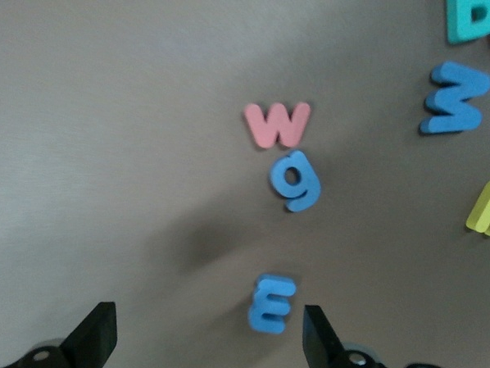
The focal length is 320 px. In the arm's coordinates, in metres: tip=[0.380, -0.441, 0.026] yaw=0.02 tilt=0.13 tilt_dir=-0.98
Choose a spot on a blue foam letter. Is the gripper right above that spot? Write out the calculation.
Blue foam letter: pixel (472, 82)
Where the gripper would land: (209, 287)
Error right in the picture ≈ 0.149 m
Error up in the picture ≈ 0.120 m
Picture right, in the arm's axes = (cos(yaw), sin(yaw)) = (cos(0.02), sin(0.02)) = (1.000, 0.020)
Picture up, in the arm's axes = (-sin(yaw), cos(yaw)) = (-0.020, 1.000)
Move = error right × picture right + error up × picture up = 0.149 × (1.000, 0.020) + 0.120 × (-0.020, 1.000) = (0.147, 0.123) m
Goal = tip + move = (0.380, -0.441) + (0.147, 0.123) = (0.527, -0.318) m
Distance to move = √(0.147² + 0.123²) = 0.192 m
Lined up (within 0.02 m)? 0.192 ≥ 0.02, so no
